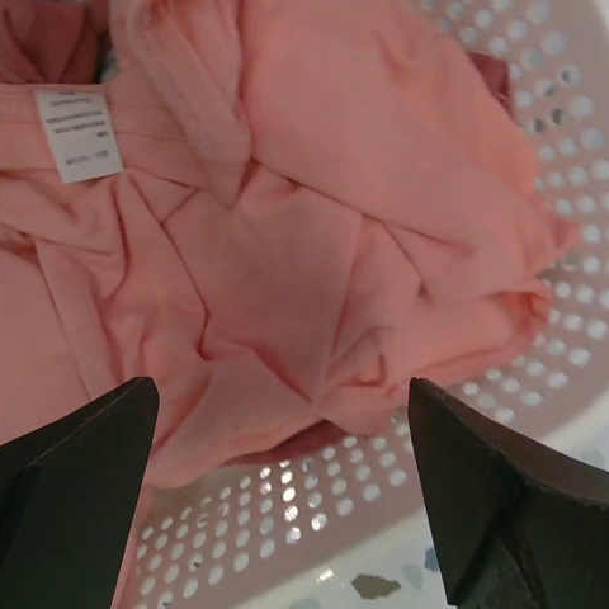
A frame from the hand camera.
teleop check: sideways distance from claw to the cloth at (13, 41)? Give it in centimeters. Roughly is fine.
9 cm left
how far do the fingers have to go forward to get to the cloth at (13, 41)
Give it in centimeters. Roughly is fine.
about 10 cm
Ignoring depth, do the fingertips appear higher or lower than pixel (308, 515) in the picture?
higher
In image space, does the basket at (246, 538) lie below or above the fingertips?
below
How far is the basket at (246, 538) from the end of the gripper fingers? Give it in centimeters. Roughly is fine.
about 9 cm
